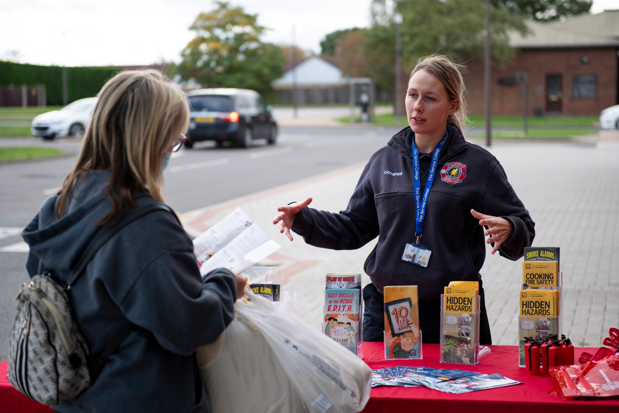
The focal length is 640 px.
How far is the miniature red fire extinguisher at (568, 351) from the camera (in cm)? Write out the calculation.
Edges: (568, 338), (568, 365)
Actual span: about 10.6 cm
Span in pixels = 365 - 338 = 27 px
Depth = focal length * actual span / span in pixels = 640 * 10.6 / 27 = 251.3 cm
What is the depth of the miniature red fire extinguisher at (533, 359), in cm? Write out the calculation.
Edges: (533, 340), (532, 375)
Actual span: about 13.8 cm
Span in pixels = sqrt((533 - 532)^2 + (375 - 340)^2) = 35 px
Depth = focal length * actual span / span in pixels = 640 * 13.8 / 35 = 252.3 cm
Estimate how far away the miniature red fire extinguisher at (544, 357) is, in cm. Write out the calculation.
Edges: (544, 340), (544, 373)
Actual span: about 12.9 cm
Span in pixels = 373 - 340 = 33 px
Depth = focal length * actual span / span in pixels = 640 * 12.9 / 33 = 250.2 cm
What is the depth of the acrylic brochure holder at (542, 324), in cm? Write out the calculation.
Edges: (523, 285), (523, 367)
Actual span: about 32.8 cm
Span in pixels = 367 - 285 = 82 px
Depth = focal length * actual span / span in pixels = 640 * 32.8 / 82 = 256.0 cm
